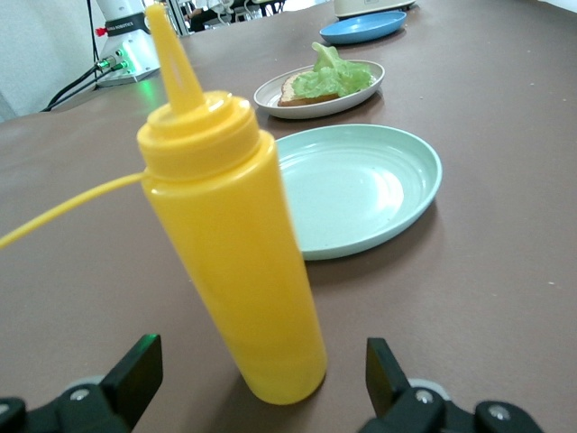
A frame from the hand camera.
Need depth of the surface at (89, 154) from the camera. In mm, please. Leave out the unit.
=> 557
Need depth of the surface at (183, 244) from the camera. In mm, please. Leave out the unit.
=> 112
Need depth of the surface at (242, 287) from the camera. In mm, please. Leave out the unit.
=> 120
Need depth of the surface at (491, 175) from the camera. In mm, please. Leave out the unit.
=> 298
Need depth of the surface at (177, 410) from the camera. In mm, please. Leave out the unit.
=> 190
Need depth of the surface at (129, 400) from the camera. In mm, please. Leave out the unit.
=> 119
